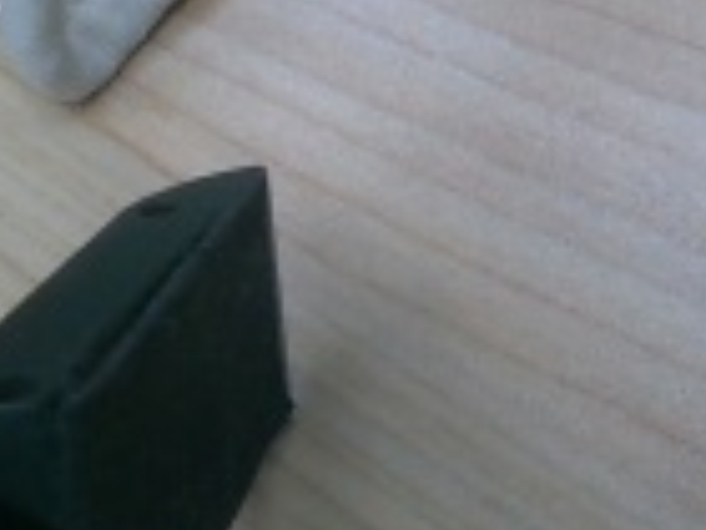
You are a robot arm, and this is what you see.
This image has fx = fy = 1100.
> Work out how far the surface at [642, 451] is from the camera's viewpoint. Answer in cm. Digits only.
10.2
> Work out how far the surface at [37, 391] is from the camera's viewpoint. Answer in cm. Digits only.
6.4
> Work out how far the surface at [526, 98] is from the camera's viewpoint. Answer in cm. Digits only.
11.9
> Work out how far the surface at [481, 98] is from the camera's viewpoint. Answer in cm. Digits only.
12.0
